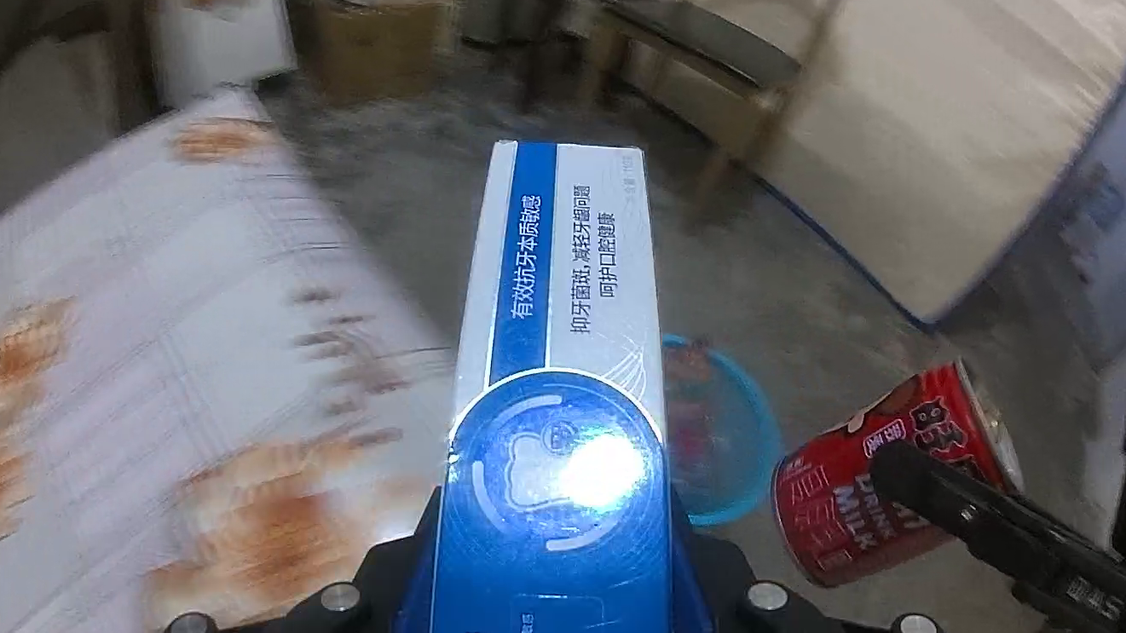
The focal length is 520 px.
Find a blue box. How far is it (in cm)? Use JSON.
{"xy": [551, 623], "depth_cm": 8.8}
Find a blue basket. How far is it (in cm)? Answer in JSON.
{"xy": [745, 438], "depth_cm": 62.4}
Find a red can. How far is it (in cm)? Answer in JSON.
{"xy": [844, 534], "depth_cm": 15.5}
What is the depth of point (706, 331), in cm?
97.3
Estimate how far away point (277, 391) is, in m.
0.228
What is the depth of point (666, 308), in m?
0.986
